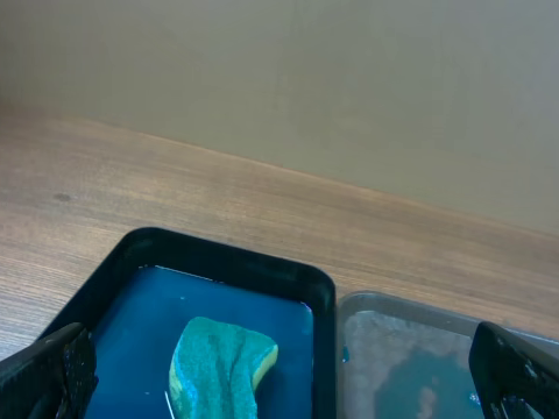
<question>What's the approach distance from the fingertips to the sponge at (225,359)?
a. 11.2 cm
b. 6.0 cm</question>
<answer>a. 11.2 cm</answer>
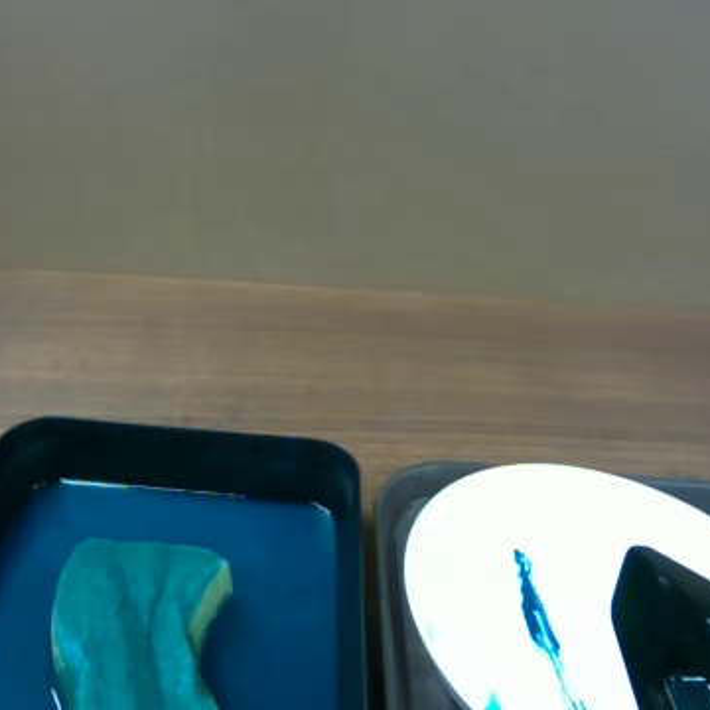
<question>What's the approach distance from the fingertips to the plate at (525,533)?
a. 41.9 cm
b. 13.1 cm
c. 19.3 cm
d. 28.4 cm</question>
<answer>c. 19.3 cm</answer>
